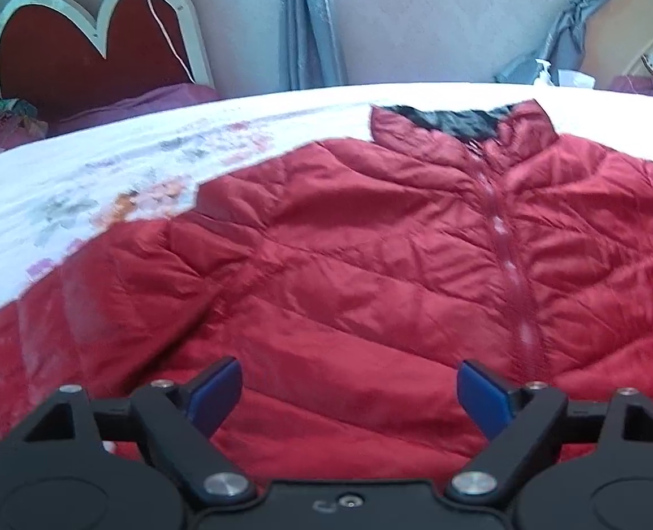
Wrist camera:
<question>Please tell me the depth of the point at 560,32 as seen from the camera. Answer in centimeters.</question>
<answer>100.1</answer>
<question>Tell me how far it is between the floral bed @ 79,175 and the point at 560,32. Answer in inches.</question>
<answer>50.9</answer>
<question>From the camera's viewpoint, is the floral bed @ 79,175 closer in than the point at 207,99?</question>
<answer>Yep.</answer>
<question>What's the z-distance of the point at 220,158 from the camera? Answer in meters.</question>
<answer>0.437</answer>
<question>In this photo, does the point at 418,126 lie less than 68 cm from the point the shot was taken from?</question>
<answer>Yep.</answer>
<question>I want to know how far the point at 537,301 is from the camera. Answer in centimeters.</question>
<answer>22.7</answer>
